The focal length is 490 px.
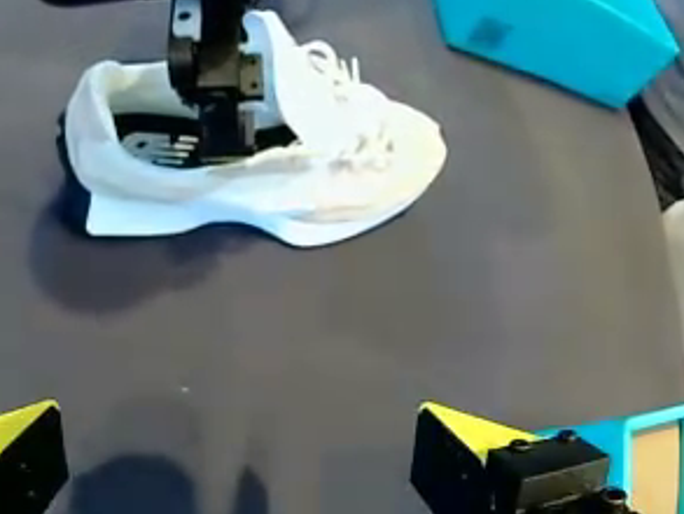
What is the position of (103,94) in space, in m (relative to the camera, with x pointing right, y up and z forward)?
(-0.133, 0.094, 0.246)

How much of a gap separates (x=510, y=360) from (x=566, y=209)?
0.190 metres

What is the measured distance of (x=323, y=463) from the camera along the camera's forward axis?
0.323 metres

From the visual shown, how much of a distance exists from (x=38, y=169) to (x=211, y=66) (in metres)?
0.235

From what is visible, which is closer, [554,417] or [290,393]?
[290,393]

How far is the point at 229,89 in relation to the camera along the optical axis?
0.172 meters

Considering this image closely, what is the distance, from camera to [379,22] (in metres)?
0.497

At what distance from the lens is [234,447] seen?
306 mm

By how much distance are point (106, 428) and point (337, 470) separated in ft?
0.526

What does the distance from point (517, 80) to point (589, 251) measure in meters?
0.216

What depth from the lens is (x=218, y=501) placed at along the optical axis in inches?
11.42

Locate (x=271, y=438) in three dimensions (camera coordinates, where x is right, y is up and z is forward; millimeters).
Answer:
(-44, -124, 317)

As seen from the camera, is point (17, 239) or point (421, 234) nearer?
point (17, 239)

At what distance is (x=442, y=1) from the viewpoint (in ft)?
1.726

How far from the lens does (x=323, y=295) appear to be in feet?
1.195

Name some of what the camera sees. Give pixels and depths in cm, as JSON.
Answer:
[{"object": "shoe", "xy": [360, 160], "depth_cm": 32.4}]

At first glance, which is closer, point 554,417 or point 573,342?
point 554,417

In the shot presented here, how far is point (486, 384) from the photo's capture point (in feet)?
1.274
